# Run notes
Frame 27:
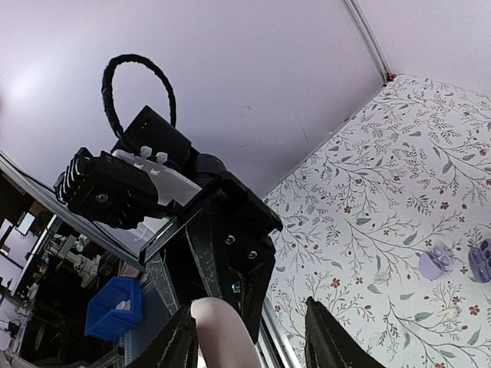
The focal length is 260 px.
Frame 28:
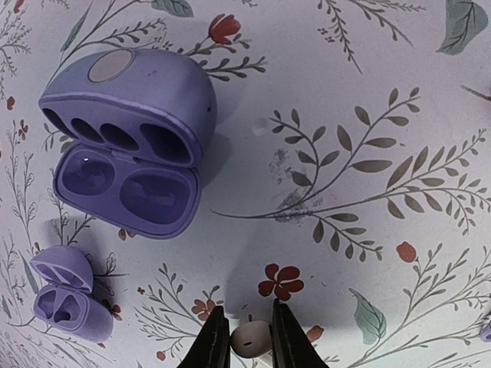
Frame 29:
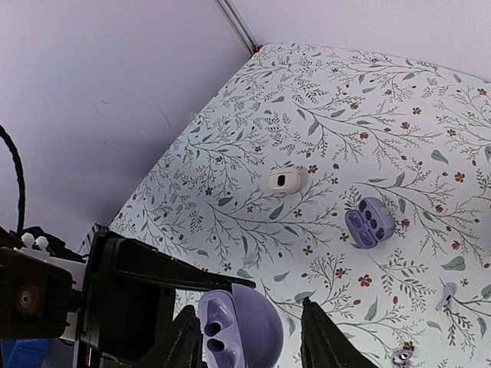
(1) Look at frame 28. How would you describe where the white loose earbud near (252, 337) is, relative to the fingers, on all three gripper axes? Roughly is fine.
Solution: right 0 centimetres / down 0 centimetres / back 1 centimetre
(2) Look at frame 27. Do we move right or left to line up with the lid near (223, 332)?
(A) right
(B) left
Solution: (B) left
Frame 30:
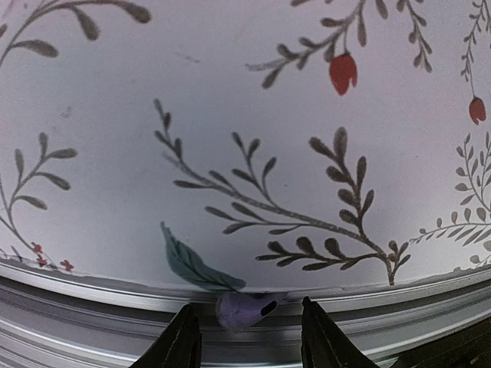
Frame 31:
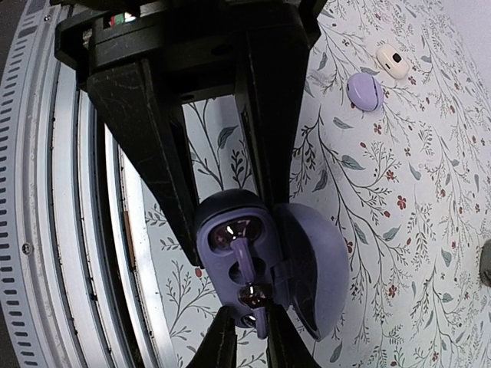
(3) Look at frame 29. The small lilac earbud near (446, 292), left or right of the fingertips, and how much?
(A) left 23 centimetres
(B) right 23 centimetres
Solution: (B) right 23 centimetres
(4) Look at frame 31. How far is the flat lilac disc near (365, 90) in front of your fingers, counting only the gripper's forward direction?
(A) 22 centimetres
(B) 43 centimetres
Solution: (A) 22 centimetres
